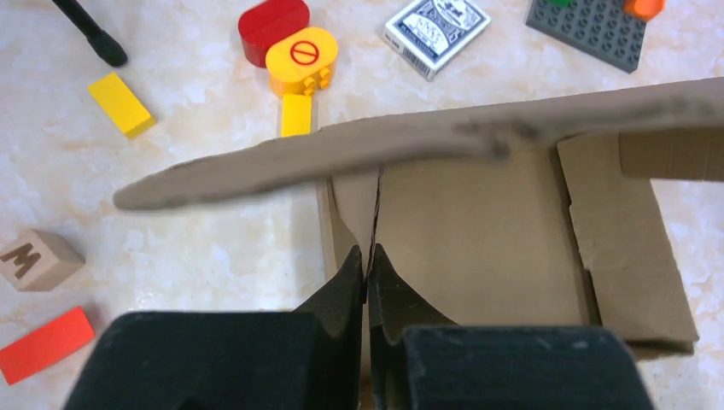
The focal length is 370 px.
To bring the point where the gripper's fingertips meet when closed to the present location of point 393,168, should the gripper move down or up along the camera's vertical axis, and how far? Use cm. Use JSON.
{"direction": "up", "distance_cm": 5.1}

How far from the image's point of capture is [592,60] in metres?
0.393

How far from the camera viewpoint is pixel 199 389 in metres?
0.030

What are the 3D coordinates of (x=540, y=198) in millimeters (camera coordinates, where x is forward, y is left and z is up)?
(336, -157, 6)

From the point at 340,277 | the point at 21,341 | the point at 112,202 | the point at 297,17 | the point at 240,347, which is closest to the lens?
the point at 240,347

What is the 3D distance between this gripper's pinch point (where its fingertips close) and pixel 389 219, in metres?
0.169

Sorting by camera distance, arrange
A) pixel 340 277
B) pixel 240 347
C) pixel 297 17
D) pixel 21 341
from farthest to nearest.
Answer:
pixel 297 17 → pixel 21 341 → pixel 340 277 → pixel 240 347

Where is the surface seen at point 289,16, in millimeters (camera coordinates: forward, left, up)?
(310, 66, 159)

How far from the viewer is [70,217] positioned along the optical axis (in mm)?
278

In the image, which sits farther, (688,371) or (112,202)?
(688,371)

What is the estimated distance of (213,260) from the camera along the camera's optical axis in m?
0.287

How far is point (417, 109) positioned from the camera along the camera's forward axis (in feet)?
1.133

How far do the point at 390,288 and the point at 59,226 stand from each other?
0.298 meters

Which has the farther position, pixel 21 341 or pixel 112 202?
pixel 112 202

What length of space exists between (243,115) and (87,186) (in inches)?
5.21

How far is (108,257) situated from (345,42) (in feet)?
0.892

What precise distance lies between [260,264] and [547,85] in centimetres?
32.9

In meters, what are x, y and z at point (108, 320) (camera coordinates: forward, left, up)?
(0.266, 0.190, -0.084)

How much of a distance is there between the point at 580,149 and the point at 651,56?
0.197 m

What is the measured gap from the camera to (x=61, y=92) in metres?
0.298

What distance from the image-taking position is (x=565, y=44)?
392mm

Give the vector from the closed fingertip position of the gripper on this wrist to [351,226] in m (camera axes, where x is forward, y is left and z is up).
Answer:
(0.141, 0.013, 0.002)

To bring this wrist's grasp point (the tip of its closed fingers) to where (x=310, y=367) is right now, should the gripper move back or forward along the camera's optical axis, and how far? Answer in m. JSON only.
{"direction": "back", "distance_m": 0.116}

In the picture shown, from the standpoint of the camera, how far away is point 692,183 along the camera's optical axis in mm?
377

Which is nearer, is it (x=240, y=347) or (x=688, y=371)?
(x=240, y=347)

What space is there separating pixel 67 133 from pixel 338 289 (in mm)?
314

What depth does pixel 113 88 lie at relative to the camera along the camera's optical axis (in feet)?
0.959
